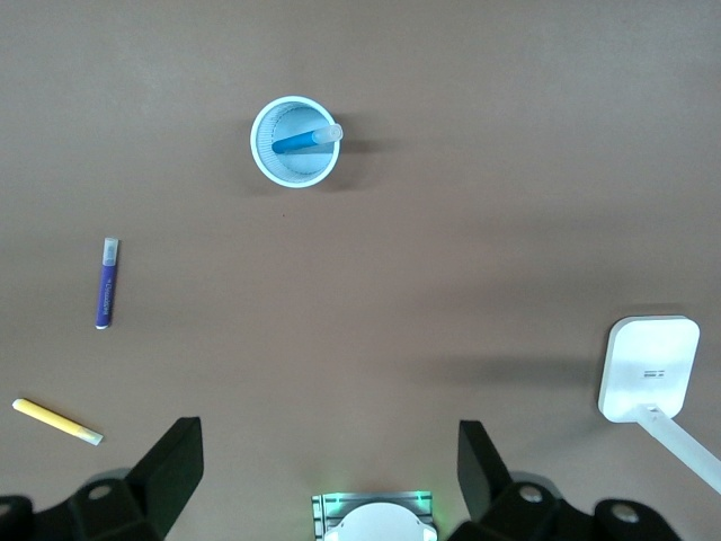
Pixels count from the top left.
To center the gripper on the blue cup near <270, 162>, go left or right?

left

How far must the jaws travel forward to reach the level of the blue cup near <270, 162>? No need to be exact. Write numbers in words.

thirty-four centimetres

